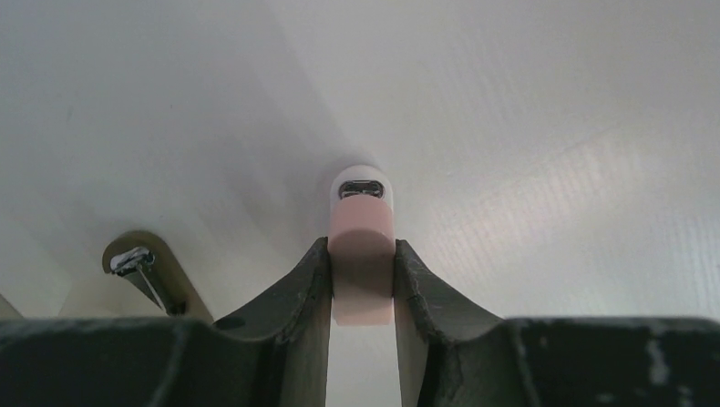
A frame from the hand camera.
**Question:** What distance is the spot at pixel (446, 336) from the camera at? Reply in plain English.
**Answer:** The range from the camera to the spot at pixel (446, 336) is 5.9 cm.

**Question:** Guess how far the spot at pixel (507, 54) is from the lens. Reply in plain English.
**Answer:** Looking through the camera, the spot at pixel (507, 54) is about 16.9 cm away.

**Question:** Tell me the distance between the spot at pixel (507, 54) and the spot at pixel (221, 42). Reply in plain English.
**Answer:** In the real scene, the spot at pixel (507, 54) and the spot at pixel (221, 42) are separated by 12.0 cm, point to point.

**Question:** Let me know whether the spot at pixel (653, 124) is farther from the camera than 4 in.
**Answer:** Yes

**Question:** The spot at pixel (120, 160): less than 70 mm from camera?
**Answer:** No

